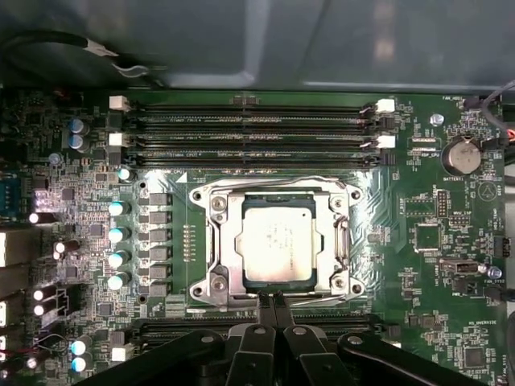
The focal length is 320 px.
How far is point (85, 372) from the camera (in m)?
0.18
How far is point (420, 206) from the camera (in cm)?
19.8
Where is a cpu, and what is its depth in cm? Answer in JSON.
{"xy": [276, 240], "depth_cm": 18.5}
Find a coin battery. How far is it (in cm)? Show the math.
Pixel: (463, 156)
Edges: (442, 157), (480, 157)
Size in the image = 480 - 442 = 38 px
True size ≈ 2.3 cm
Distance from the camera = focal length · true size / size in the image = 320 · 2.3 / 38 = 19.4 cm
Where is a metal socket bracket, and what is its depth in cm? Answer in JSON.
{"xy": [216, 241], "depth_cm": 18.6}
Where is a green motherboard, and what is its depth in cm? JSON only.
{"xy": [451, 241], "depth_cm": 19.8}
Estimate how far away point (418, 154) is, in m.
0.20
